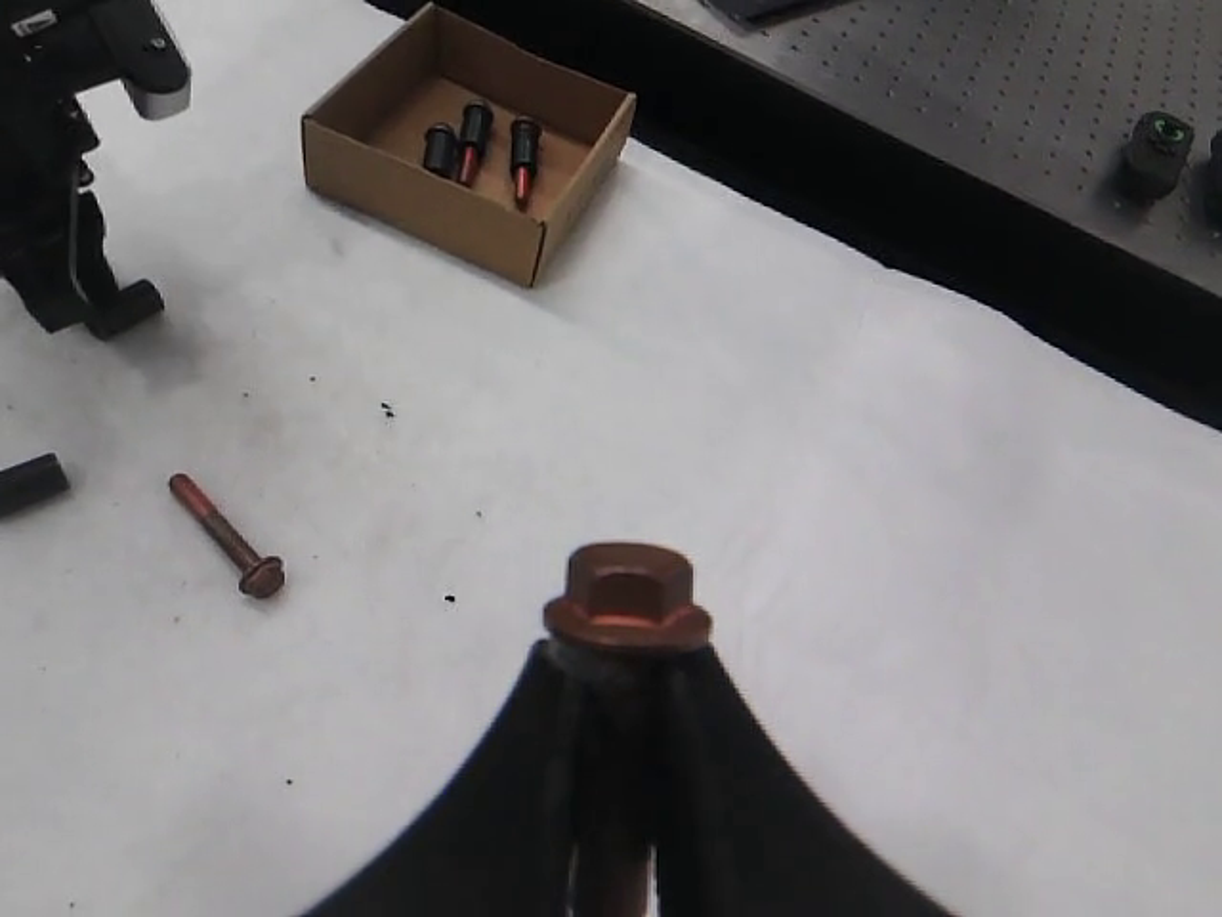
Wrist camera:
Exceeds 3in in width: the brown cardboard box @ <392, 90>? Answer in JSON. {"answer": true}
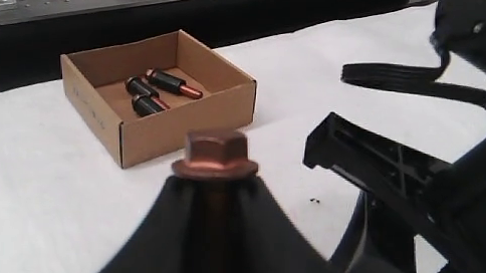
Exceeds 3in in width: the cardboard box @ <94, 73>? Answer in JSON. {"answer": true}
